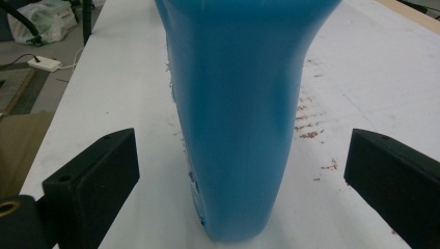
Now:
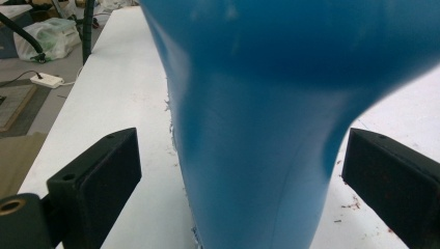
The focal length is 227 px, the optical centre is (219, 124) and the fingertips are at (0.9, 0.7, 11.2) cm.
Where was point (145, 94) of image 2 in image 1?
[146, 72]
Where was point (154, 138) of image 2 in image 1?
[155, 111]
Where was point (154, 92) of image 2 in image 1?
[154, 70]
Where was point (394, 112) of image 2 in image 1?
[378, 88]
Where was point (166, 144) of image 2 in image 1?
[166, 117]
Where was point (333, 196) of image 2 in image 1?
[314, 159]
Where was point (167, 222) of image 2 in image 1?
[169, 181]
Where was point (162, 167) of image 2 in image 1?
[163, 136]
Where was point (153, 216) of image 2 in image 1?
[155, 176]
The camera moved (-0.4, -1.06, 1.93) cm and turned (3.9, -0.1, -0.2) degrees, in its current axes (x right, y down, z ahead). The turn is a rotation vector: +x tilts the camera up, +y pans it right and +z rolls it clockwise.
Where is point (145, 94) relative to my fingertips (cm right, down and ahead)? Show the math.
Same point in image 1: (146, 72)
Lens distortion: small
With the camera's turn undone = (146, 72) rotated by (-3.9, 0.1, 0.2) degrees = (148, 88)
Parallax in y = 88 - 94 = -6 px, too small to triangulate
Depth by eye ≈ 25.8 cm
Right of the camera = (x - centre x) × depth / focal length = (145 - 219) × 25.8 / 227 = -8.4 cm
Down from the camera = (y - centre y) × depth / focal length = (94 - 124) × 25.8 / 227 = -3.4 cm
Offset = (right, down, depth) - fingertips = (-8.4, -3.4, 25.8) - (0.9, 0.7, 11.2) = (-9.3, -4.1, 14.6) cm
Would the fingertips close on that exact spot? no
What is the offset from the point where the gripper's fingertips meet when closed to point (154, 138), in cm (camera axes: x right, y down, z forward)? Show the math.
Same point in image 1: (155, 111)
Lens distortion: small
With the camera's turn undone = (155, 111) rotated by (-3.9, 0.1, 0.2) degrees = (156, 126)
Parallax in y = 126 - 138 = -12 px
Pixels from centre = 126 - 124 = 2 px
Depth = (focal length × move down - pixels from centre × move ahead) / parallax = (227 × (-1.06) - 2 × 1.93) / (-12) = (-240.62 - 3.86) / (-12) = -244.48 / (-12) = 20.4 cm
Right of the camera = (x - centre x) × depth / focal length = (154 - 219) × 20.4 / 227 = -5.8 cm
Down from the camera = (y - centre y) × depth / focal length = (138 - 124) × 20.4 / 227 = 1.3 cm
Offset = (right, down, depth) - fingertips = (-5.8, 1.3, 20.4) - (0.9, 0.7, 11.2) = (-6.7, 0.6, 9.2) cm
Would the fingertips close on that exact spot? no
